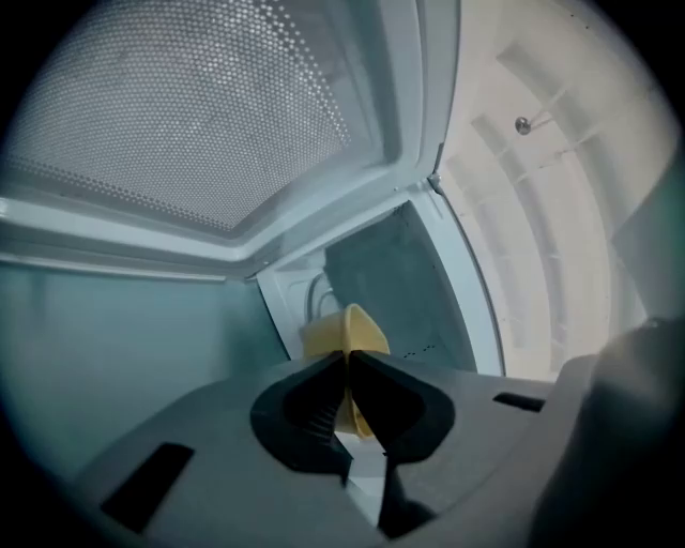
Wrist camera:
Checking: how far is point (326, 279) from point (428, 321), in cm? 26.3 cm
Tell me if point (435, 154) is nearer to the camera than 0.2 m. yes
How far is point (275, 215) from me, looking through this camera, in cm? 12.5 cm
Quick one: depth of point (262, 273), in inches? 7.7 in
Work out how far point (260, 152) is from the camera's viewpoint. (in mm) 70 mm
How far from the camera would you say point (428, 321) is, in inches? 14.1 in
